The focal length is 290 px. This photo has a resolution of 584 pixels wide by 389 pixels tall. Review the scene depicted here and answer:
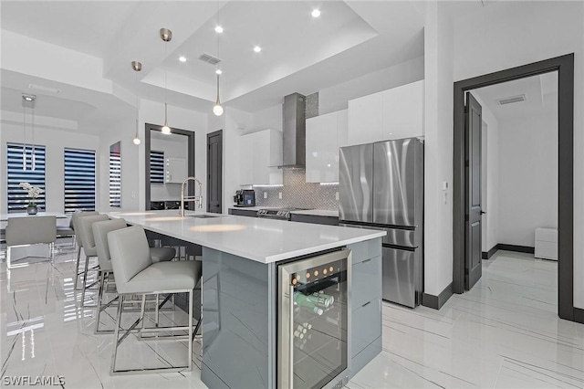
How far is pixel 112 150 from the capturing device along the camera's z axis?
6707 mm

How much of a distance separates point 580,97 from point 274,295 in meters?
3.24

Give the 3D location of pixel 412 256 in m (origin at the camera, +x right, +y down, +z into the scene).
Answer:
(1.23, 0.63, 3.00)

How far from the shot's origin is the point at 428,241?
3045 millimetres

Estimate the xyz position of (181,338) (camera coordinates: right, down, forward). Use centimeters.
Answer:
(-83, 107, 219)

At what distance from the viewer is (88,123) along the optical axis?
270 inches

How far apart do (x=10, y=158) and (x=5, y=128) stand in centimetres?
69

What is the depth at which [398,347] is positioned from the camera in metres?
2.26

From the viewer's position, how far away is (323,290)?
1675 millimetres

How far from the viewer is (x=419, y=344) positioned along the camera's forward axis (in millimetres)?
2297

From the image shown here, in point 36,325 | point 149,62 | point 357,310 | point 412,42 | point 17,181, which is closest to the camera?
point 357,310

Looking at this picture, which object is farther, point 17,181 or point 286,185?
point 17,181

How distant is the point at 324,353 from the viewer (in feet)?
5.60

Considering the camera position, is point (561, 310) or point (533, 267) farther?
point (533, 267)

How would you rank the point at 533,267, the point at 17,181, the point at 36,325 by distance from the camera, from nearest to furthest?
the point at 36,325, the point at 533,267, the point at 17,181

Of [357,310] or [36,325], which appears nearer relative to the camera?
[357,310]

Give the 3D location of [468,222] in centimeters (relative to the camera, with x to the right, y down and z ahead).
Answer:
(211, 33, 350)

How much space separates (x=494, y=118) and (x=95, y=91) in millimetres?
7039

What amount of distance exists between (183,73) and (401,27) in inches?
137

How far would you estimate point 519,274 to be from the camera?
169 inches

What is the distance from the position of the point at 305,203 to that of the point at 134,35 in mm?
3358

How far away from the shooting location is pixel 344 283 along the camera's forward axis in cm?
179

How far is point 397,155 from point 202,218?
2.21m
